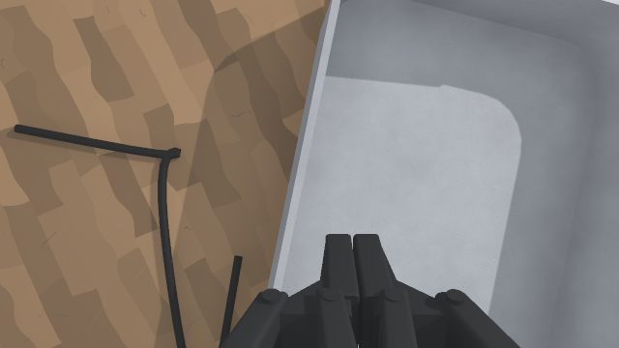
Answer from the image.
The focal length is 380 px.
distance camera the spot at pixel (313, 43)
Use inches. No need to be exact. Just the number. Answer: 10
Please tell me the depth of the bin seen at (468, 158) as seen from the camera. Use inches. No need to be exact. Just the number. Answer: 11
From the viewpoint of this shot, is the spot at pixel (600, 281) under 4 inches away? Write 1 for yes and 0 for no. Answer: 0
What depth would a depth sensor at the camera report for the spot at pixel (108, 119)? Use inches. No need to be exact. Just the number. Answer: 10
